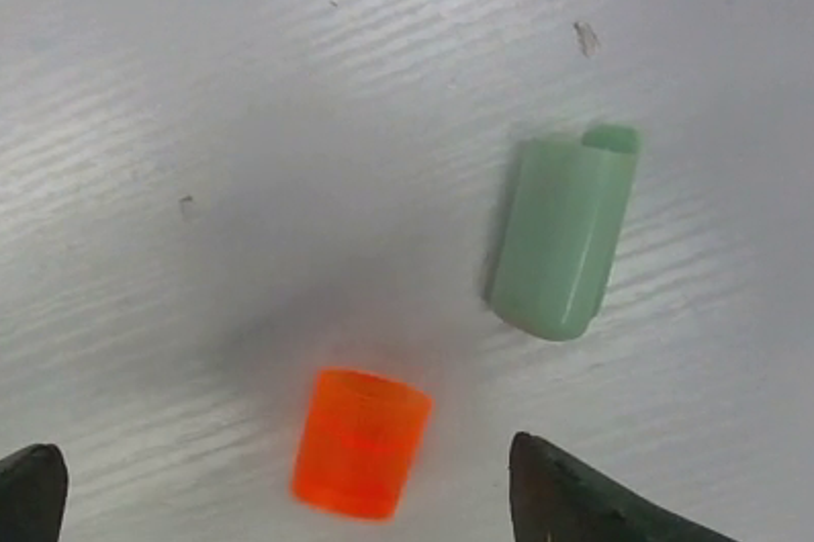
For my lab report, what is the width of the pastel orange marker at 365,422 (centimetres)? 3 centimeters
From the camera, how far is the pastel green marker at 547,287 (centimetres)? 17 centimeters
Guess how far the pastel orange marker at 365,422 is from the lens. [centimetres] 18 centimeters
